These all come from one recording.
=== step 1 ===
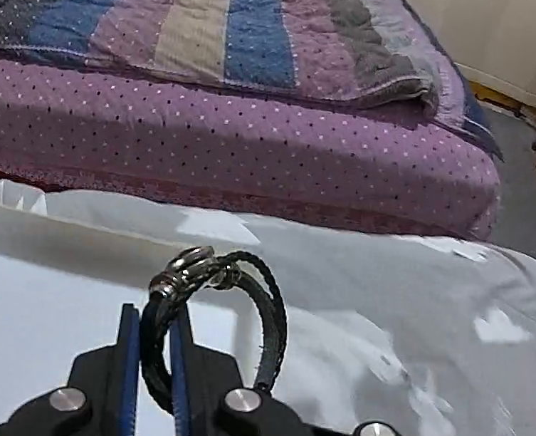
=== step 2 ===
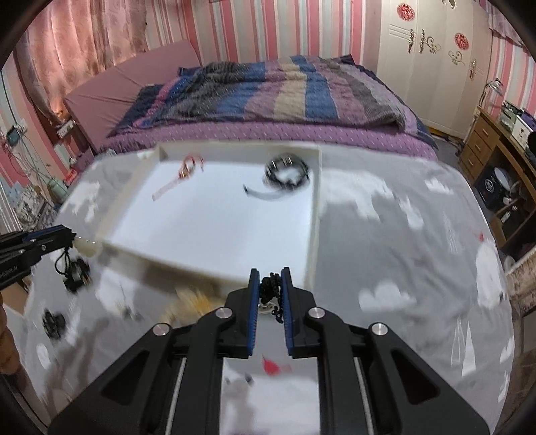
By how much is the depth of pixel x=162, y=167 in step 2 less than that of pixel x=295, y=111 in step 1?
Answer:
23 in
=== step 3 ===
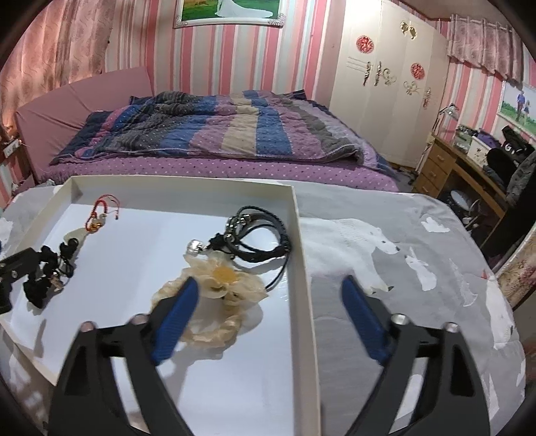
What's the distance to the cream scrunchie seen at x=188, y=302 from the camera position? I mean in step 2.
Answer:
8 in
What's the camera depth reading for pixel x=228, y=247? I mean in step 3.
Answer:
7 in
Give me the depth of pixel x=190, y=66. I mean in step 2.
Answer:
78 in
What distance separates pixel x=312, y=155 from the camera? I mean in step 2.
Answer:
13 in
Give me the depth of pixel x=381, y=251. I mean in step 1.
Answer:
16 in
